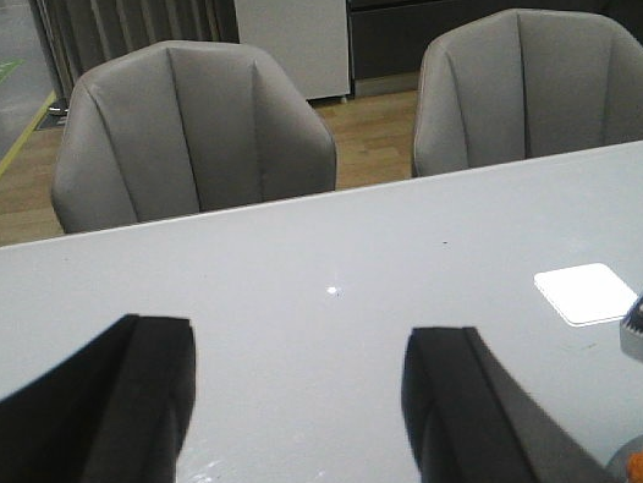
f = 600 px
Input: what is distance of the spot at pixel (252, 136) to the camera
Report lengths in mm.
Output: 1130mm
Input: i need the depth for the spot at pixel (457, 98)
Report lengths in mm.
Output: 1069mm
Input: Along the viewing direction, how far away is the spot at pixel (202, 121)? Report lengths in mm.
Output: 1132mm
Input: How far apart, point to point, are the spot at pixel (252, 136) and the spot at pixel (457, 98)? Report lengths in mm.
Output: 382mm
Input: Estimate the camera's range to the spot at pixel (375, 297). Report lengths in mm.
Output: 680mm
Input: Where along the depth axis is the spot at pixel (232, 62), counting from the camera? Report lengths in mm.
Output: 1113mm
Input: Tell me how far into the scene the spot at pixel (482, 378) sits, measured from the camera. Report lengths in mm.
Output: 97mm
